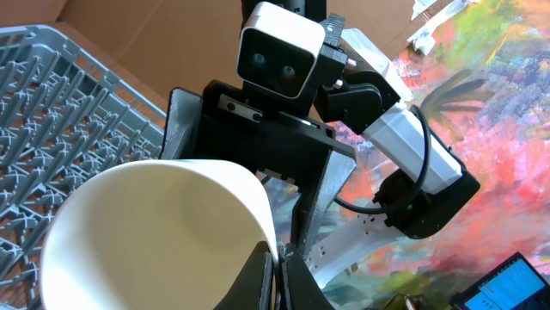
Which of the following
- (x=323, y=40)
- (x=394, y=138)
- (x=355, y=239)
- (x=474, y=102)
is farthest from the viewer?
(x=474, y=102)

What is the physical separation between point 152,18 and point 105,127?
386 millimetres

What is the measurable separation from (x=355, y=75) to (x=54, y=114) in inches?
20.87

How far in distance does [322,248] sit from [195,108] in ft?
1.238

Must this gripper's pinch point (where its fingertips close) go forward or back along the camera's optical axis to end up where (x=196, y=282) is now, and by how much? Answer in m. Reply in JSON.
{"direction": "forward", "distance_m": 0.025}

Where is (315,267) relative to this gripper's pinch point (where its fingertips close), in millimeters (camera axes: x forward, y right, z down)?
(374, 68, 154)

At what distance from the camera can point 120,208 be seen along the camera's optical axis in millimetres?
103

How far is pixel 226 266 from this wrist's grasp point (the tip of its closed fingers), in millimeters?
44

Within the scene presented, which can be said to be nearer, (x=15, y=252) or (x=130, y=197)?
(x=130, y=197)

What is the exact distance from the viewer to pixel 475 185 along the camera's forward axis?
14.72 inches

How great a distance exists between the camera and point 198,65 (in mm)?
865

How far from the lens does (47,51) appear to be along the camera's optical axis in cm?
57.9

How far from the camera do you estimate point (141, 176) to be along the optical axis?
0.334ft

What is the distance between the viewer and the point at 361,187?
3.515ft

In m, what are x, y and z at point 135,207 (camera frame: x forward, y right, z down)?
(0.109, -0.055, 0.020)

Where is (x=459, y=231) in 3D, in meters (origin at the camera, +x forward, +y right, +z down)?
(1.153, 0.764, 0.314)

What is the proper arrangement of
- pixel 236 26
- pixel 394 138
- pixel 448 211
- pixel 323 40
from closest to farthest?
1. pixel 323 40
2. pixel 394 138
3. pixel 448 211
4. pixel 236 26

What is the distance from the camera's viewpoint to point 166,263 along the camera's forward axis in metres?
0.119

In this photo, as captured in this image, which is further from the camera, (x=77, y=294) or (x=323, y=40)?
(x=323, y=40)

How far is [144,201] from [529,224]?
1510 mm

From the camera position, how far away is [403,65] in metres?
0.874

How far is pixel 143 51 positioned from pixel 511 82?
1.165 metres

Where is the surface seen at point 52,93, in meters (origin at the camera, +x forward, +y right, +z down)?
(0.553, -0.447, -0.125)

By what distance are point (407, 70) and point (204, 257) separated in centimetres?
93.1

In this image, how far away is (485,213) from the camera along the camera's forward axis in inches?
43.64

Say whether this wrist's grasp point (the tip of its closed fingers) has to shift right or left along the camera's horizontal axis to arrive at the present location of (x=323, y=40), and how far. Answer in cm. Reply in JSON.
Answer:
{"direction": "right", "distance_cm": 2.7}

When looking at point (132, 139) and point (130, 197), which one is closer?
point (130, 197)
